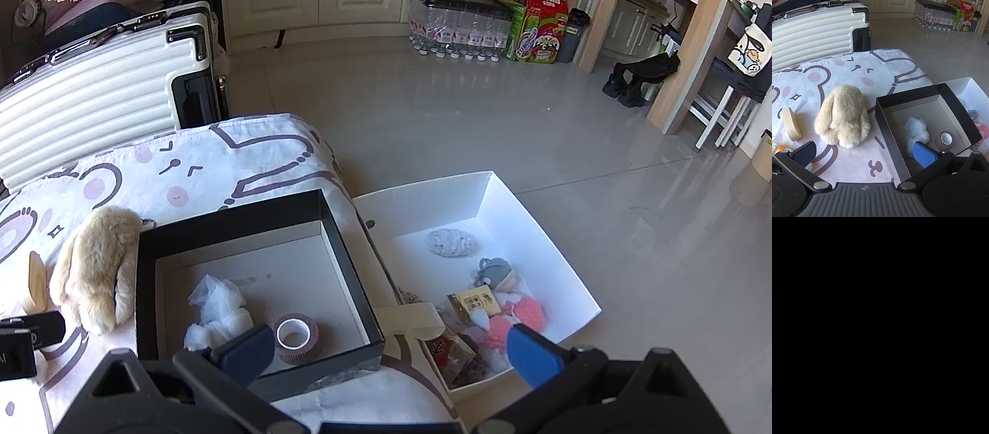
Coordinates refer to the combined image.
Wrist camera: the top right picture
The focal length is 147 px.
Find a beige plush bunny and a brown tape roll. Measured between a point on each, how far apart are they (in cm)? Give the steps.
Beige plush bunny: pixel (843, 116), depth ≈ 29.6 cm
Brown tape roll: pixel (945, 139), depth ≈ 31.0 cm
Difference in the image plane ≈ 24.3 cm
Depth difference = 31.0 − 29.6 = 1.4 cm
Straight-line distance = √(difference in the image plane² + depth difference²) = √(24.3² + 1.4²) = 24.3 cm
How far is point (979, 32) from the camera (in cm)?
125.4
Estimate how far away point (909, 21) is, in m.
1.24
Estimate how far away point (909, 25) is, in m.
1.17
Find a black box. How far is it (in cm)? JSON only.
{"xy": [961, 110], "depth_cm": 31.0}
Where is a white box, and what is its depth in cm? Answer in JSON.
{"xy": [986, 102], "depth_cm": 49.2}
